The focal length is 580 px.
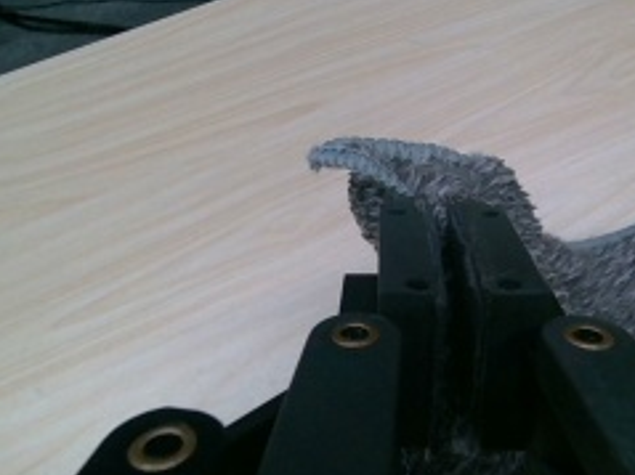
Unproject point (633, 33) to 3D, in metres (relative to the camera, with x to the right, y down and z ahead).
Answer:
(0.167, -0.108, 0.282)

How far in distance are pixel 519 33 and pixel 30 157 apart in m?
0.262

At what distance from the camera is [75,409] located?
230 millimetres

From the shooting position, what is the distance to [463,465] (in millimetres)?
90

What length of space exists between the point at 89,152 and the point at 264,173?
0.095 metres

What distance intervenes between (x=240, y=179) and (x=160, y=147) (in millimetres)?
50

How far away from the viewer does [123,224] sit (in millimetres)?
274

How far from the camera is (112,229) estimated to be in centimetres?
27.4

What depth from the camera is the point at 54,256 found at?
0.894 feet

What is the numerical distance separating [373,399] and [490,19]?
29.5cm

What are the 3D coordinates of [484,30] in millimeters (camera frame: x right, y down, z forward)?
(92, -113, 302)

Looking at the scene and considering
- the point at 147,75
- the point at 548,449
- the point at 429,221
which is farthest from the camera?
the point at 147,75

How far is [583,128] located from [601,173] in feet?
0.090

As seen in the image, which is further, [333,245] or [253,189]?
[253,189]

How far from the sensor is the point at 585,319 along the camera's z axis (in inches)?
2.84

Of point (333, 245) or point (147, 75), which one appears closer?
point (333, 245)

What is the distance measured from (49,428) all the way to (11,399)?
22 mm

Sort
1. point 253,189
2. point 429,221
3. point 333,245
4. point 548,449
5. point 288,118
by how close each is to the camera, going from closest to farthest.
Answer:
1. point 548,449
2. point 429,221
3. point 333,245
4. point 253,189
5. point 288,118

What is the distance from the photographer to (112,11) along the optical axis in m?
1.533

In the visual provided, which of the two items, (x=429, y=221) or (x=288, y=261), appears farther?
(x=288, y=261)

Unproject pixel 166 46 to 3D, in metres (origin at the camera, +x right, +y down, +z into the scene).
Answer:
(-0.086, -0.111, 0.341)

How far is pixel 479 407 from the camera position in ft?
0.259

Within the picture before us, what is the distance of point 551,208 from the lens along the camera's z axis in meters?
0.235
